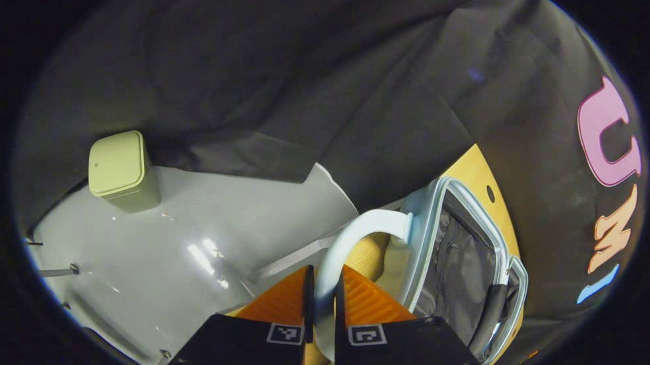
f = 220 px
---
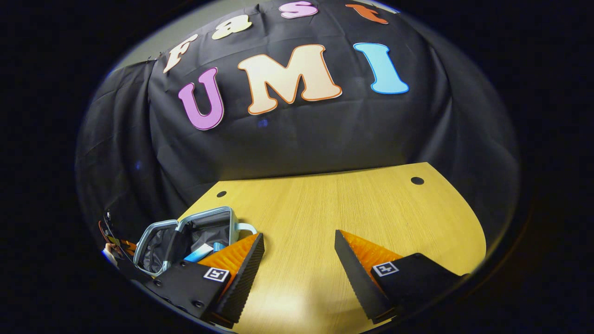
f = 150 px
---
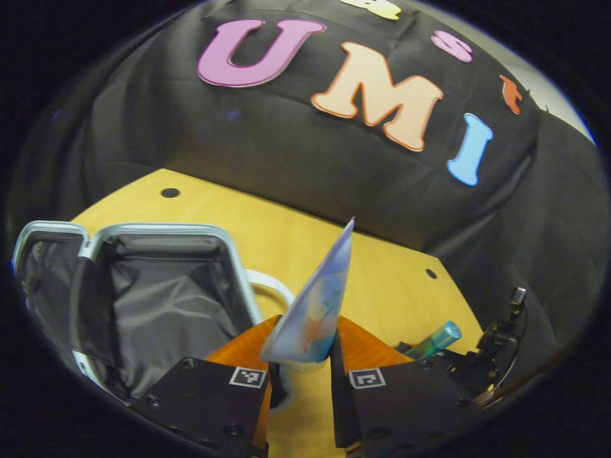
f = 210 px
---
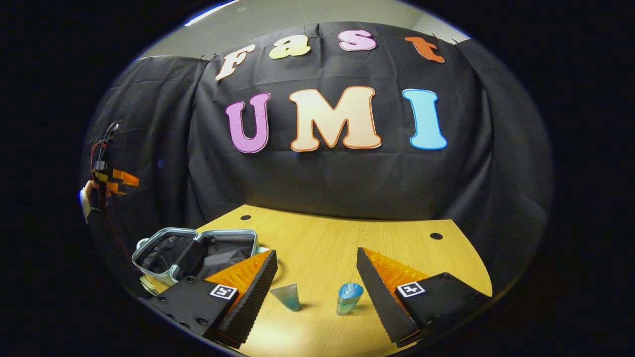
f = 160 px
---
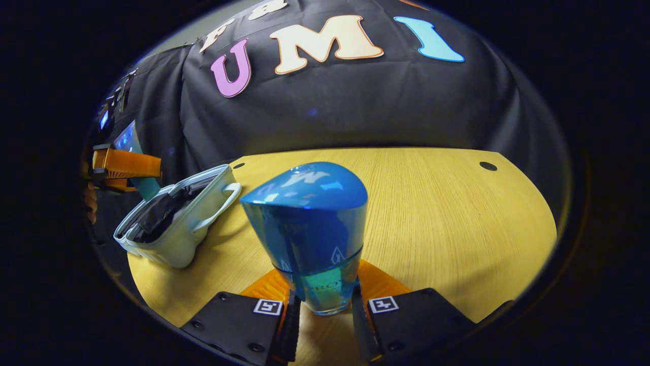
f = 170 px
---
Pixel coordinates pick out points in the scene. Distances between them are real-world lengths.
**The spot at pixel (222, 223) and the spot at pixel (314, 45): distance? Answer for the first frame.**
around 78.1 cm

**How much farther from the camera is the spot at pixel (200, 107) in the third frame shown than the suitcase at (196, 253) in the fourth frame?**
6.7 cm

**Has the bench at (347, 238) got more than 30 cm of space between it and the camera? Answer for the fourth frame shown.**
yes

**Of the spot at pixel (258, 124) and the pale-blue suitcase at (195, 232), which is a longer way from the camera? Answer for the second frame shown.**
the spot at pixel (258, 124)

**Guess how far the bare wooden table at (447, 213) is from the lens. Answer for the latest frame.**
around 19.6 cm

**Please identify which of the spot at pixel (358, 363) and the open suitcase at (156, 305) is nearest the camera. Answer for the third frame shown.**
the spot at pixel (358, 363)

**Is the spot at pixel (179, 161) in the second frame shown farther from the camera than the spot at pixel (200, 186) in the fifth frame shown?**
yes

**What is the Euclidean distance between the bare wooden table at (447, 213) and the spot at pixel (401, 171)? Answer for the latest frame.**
around 16.6 cm

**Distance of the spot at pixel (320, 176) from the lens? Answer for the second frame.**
around 63.2 cm

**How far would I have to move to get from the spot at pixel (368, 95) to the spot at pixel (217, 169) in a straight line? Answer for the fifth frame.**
around 50.2 cm

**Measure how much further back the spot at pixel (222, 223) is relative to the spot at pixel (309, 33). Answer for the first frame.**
around 43.0 cm

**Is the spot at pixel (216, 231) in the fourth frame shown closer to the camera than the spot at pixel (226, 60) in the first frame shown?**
no

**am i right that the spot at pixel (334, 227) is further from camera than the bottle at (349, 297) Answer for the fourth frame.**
yes

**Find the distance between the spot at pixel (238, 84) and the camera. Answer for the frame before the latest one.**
around 65.4 cm

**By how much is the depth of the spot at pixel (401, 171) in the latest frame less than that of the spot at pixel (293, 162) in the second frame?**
28.5 cm

